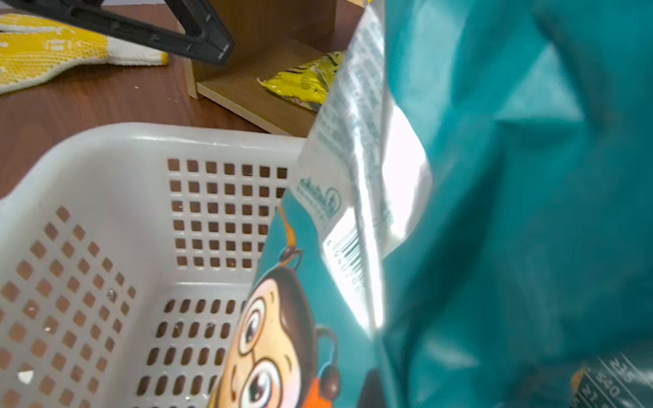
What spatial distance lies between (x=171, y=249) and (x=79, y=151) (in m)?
0.084

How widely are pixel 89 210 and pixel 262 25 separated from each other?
314mm

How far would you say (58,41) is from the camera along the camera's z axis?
463 millimetres

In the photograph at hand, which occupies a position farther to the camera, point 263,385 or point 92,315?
point 92,315

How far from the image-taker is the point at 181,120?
0.432 meters

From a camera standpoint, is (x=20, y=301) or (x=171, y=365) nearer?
(x=20, y=301)

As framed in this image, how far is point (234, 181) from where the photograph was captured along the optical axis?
0.263 meters

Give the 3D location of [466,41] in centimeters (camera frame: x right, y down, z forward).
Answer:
(2.8, -3.0, 7.3)

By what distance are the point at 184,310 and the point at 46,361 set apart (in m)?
0.092

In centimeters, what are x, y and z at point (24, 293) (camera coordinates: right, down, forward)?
(-13.3, 3.6, 20.4)

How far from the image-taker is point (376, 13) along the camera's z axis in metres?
0.096

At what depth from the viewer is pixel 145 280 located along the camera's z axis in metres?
0.287

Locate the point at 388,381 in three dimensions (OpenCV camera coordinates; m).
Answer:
(0.011, 0.028, 0.069)

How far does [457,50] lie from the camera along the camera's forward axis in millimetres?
75

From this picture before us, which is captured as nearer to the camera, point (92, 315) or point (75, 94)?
point (92, 315)

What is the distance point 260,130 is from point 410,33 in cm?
35.1

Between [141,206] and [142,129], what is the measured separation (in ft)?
0.150

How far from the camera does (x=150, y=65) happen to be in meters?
0.485

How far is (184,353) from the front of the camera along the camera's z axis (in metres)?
0.279

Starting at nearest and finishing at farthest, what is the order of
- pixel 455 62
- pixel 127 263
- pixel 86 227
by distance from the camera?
pixel 455 62 → pixel 86 227 → pixel 127 263

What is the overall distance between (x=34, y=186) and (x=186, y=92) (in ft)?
0.900

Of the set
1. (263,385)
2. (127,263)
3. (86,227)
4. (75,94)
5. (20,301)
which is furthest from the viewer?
(75,94)

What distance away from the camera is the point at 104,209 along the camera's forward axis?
24.7 cm
